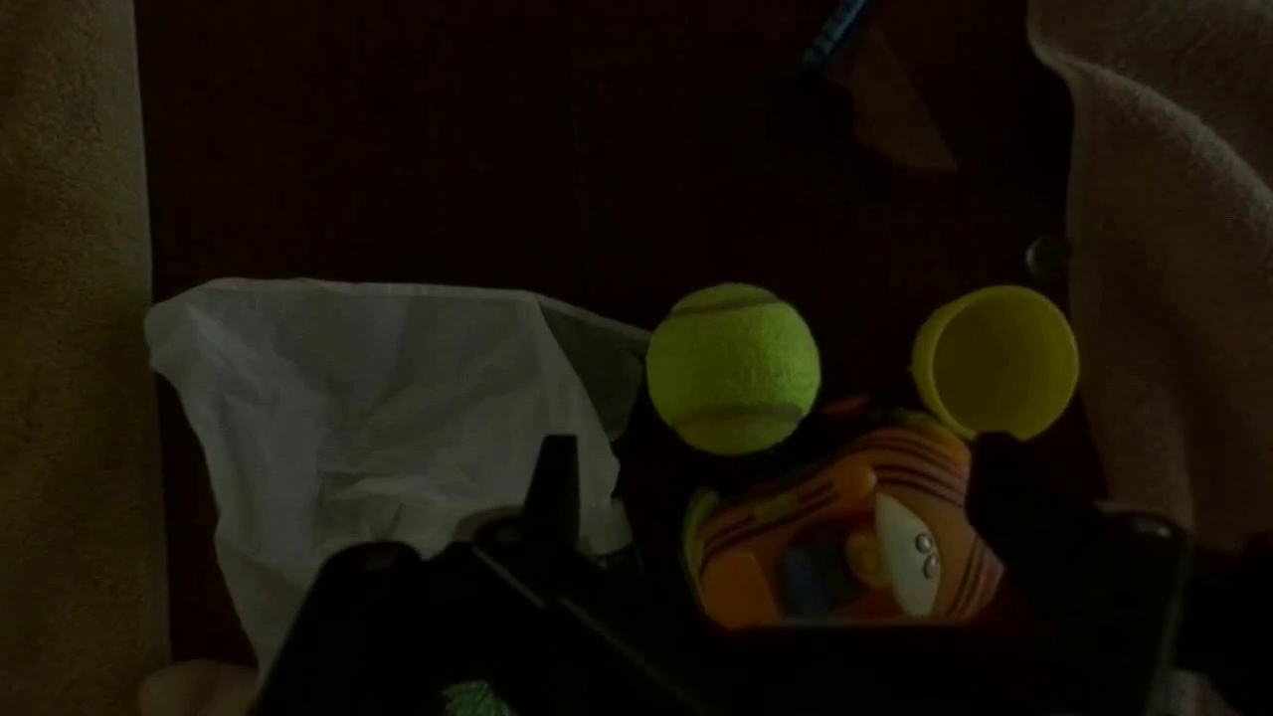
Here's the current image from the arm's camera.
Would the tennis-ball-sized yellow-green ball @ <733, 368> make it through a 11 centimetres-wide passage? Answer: yes
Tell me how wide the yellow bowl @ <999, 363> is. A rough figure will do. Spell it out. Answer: six centimetres
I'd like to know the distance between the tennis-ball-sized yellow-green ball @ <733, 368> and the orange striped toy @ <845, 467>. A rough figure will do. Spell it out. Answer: six centimetres
